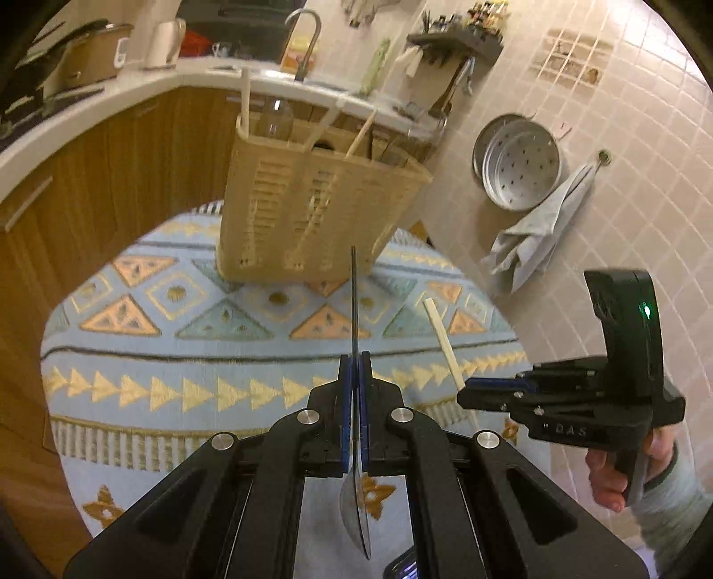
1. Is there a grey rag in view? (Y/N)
Y.
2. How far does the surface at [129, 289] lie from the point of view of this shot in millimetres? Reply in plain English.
As far as I can tell, the surface at [129, 289] is 192 mm from the camera.
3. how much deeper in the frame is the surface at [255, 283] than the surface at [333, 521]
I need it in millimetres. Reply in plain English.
The depth of the surface at [255, 283] minus the depth of the surface at [333, 521] comes out to 114 mm.
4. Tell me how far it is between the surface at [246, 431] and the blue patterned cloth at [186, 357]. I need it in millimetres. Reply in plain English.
As the crow flies, the surface at [246, 431] to the blue patterned cloth at [186, 357] is 76 mm.
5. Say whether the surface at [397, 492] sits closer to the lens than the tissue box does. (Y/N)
This image doesn't seem to have a tissue box in it.
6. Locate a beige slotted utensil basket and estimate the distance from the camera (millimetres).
[311, 208], 223 mm
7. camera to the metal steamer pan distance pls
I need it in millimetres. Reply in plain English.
The scene depth at the metal steamer pan is 618 mm.
